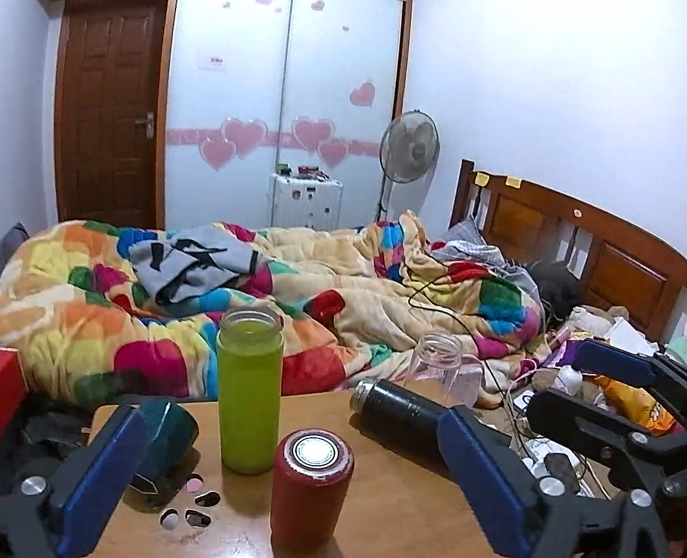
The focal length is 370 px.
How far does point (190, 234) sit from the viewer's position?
0.99 m

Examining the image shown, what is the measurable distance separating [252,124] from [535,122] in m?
1.60

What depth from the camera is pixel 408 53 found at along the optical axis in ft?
7.21

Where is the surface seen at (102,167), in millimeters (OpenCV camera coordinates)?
(-1764, -886, 2229)

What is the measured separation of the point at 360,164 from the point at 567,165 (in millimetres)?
1447

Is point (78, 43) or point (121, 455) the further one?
point (78, 43)

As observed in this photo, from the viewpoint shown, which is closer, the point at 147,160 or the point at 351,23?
the point at 351,23

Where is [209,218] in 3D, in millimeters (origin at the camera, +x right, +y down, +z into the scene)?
(-841, -398, 2194)

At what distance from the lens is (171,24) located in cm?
157.6

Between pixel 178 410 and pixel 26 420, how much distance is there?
0.44m

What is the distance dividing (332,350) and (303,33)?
2.09 metres

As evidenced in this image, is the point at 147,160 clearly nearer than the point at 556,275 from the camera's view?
No

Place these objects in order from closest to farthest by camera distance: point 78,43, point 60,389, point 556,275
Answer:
point 60,389 < point 556,275 < point 78,43

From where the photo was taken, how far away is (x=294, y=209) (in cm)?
192.0

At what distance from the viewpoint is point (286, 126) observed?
2.15 metres

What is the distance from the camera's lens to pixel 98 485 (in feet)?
0.22

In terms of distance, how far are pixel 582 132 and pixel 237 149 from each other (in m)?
1.88

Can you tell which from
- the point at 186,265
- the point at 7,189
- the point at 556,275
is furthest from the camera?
the point at 7,189

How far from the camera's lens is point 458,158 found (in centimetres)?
190.5

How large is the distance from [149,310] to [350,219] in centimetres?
187.8

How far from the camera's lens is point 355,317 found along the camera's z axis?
824 mm

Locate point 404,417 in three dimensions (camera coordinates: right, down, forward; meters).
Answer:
(0.077, 0.164, 0.417)

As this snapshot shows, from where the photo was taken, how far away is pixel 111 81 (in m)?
2.00
